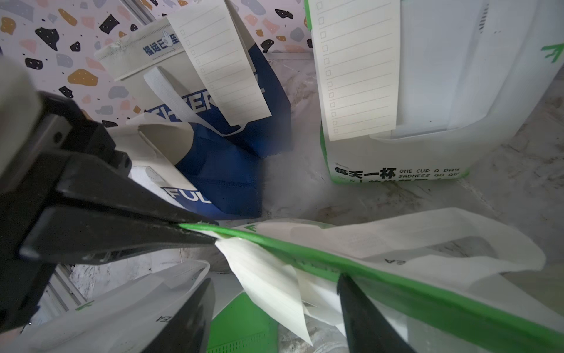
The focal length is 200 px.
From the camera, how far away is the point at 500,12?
0.144 meters

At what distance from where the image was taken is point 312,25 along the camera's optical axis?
171 millimetres

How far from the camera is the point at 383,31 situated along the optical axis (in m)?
0.165

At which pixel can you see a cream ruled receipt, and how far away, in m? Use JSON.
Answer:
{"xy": [269, 284], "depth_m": 0.121}

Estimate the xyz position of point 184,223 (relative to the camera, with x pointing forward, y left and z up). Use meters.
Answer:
(0.116, 0.055, -0.026)

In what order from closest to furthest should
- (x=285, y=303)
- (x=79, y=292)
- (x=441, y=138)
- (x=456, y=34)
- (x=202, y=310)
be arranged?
(x=202, y=310) < (x=285, y=303) < (x=456, y=34) < (x=441, y=138) < (x=79, y=292)

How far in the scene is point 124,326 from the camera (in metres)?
0.184

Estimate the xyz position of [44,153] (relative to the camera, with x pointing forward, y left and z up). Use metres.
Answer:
(0.089, 0.106, 0.009)

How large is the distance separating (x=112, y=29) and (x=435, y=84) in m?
0.795

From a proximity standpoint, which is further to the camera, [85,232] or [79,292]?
[79,292]

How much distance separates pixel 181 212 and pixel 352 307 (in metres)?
0.098

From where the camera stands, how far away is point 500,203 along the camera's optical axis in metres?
0.271

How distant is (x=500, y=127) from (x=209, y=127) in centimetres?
36.2

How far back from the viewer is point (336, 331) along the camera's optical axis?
0.290 m

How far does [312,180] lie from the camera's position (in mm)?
375

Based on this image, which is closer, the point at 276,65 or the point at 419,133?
the point at 419,133

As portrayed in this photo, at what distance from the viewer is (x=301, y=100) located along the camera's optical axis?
0.447m

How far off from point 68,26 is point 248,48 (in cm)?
58.7
